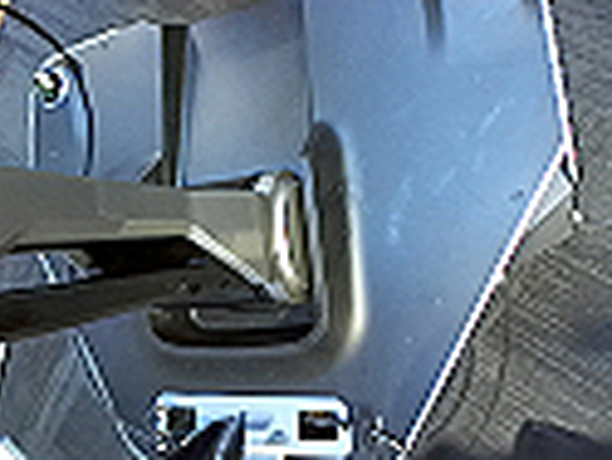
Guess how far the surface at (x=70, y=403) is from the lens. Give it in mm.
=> Depth: 908 millimeters.
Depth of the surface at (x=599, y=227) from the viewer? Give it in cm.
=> Somewhere near 62.0 centimeters.
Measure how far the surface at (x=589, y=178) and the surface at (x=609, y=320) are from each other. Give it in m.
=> Close to 0.208 meters.
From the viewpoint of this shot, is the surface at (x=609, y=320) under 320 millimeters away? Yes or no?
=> no
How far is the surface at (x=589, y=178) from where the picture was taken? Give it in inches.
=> The surface at (x=589, y=178) sits about 24.6 inches away.
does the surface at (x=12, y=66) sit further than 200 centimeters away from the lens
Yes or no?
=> no
